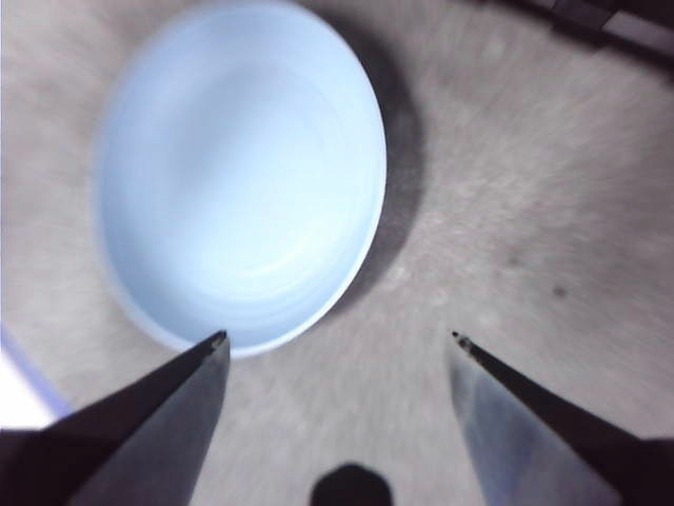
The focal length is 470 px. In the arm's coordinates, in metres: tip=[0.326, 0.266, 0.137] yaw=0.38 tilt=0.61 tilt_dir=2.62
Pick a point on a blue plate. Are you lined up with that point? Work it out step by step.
Blue plate: at (237, 169)
Where the gripper would land if lowered straight down: (434, 323)
Error right in the image ≈ -0.120 m
Error up in the image ≈ 0.090 m
Image right, in the arm's axes = (cos(yaw), sin(yaw)) = (cos(0.38), sin(0.38)) = (0.929, 0.371)
Image up, in the arm's axes = (-sin(yaw), cos(yaw)) = (-0.371, 0.929)
Move = error right × image right + error up × image up = -0.120 × (0.929, 0.371) + 0.090 × (-0.371, 0.929) = (-0.145, 0.039) m
Goal = tip + move = (0.326, 0.266) + (-0.145, 0.039) = (0.181, 0.305) m
Length of the move = √((-0.145)² + 0.039²) = 0.150 m
Lined up (within 0.02 m)? 0.150 ≥ 0.02, so no
